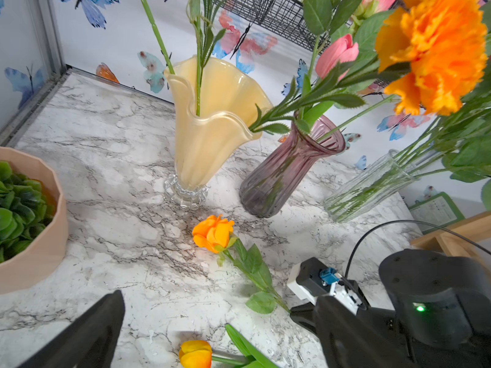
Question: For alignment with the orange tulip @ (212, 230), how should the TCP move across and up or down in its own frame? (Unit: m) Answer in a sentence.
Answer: To line the gripper up with the orange tulip @ (212, 230) in its own frame, it should move 0.009 meters to the left and 0.114 meters down.

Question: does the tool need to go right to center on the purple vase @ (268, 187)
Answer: Yes.

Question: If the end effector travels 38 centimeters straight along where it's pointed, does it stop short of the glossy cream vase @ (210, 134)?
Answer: No.

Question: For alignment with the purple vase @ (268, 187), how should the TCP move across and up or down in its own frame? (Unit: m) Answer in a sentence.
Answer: In the end effector's frame, pointing the fingers straight at the purple vase @ (268, 187) calls for a shift of 0.096 meters to the right and 0.093 meters down.

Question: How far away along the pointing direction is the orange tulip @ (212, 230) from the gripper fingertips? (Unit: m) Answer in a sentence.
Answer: Projected onto the approach axis, the distance from the fingertips to the orange tulip @ (212, 230) comes to 0.196 meters.

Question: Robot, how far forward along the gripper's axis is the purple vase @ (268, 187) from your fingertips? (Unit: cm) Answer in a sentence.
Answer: Along the tool axis, the purple vase @ (268, 187) sits beyond the tool tip by 29.6 centimeters.

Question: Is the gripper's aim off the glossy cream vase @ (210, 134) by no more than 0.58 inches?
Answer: No.

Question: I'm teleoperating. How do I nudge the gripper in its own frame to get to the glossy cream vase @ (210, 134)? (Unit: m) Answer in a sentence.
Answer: Using the gripper's own axes, the move from the fingertips to the glossy cream vase @ (210, 134) is 0.009 meters to the left, 0.029 meters up and 0.185 meters forward.

